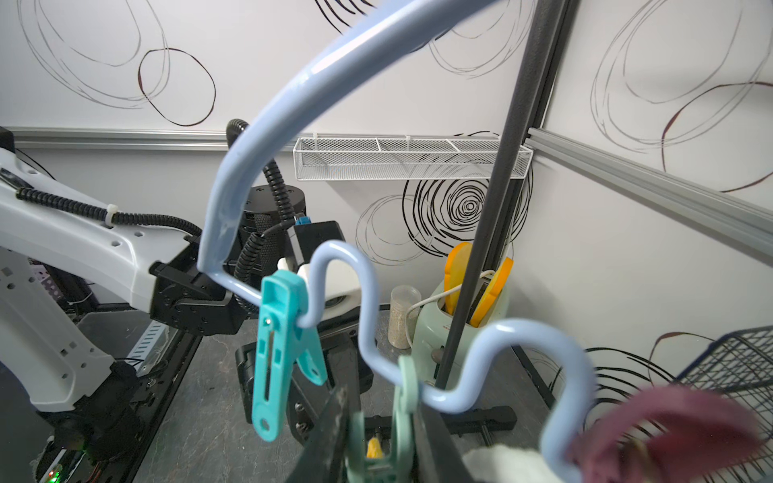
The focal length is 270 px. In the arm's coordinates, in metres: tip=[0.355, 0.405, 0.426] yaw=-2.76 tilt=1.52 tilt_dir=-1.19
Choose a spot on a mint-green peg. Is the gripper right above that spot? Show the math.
Mint-green peg: pixel (404, 388)
Going straight down, the gripper lands at: (380, 394)
Gap right in the image ≈ 0.007 m
Gap up in the image ≈ -0.007 m (measured parallel to the ground, though from here the point appears above the landing spot)
Image right, in the arm's axes = (cos(yaw), sin(yaw)) = (cos(-2.76), sin(-2.76)) = (-0.928, -0.372)
Image up, in the arm's axes = (-sin(yaw), cos(yaw)) = (0.372, -0.928)
Move = gap right * image right + gap up * image up = 0.007 * (-0.928, -0.372) + (-0.007) * (0.372, -0.928) = (-0.009, 0.004) m
New position = tip + move = (0.355, 0.405) + (-0.009, 0.004) = (0.346, 0.409) m
Distance to move = sqrt((-0.009)^2 + 0.004^2) = 0.010 m
Lined up (within 0.02 m)? 0.010 < 0.02, so yes
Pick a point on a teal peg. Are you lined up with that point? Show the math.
Teal peg: pixel (276, 346)
Going straight down, the gripper lands at: (380, 394)
Gap right in the image ≈ -0.035 m
Gap up in the image ≈ 0.003 m
Image right, in the arm's axes = (cos(yaw), sin(yaw)) = (cos(-2.76), sin(-2.76)) = (-0.928, -0.372)
Image up, in the arm's axes = (-sin(yaw), cos(yaw)) = (0.372, -0.928)
Move = gap right * image right + gap up * image up = -0.035 * (-0.928, -0.372) + 0.003 * (0.372, -0.928) = (0.034, 0.010) m
New position = tip + move = (0.355, 0.405) + (0.034, 0.010) = (0.389, 0.415) m
Distance to move = sqrt(0.034^2 + 0.010^2) = 0.035 m
Lined up (within 0.02 m)? 0.035 >= 0.02, so no
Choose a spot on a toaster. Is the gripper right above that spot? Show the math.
Toaster: pixel (433, 329)
Going straight down, the gripper lands at: (380, 394)
Gap right in the image ≈ 0.102 m
Gap up in the image ≈ 0.267 m
Image right, in the arm's axes = (cos(yaw), sin(yaw)) = (cos(-2.76), sin(-2.76)) = (-0.928, -0.372)
Image up, in the arm's axes = (-sin(yaw), cos(yaw)) = (0.372, -0.928)
Move = gap right * image right + gap up * image up = 0.102 * (-0.928, -0.372) + 0.267 * (0.372, -0.928) = (0.005, -0.286) m
New position = tip + move = (0.355, 0.405) + (0.005, -0.286) = (0.360, 0.119) m
Distance to move = sqrt(0.005^2 + (-0.286)^2) = 0.286 m
Lined up (within 0.02 m)? 0.286 >= 0.02, so no
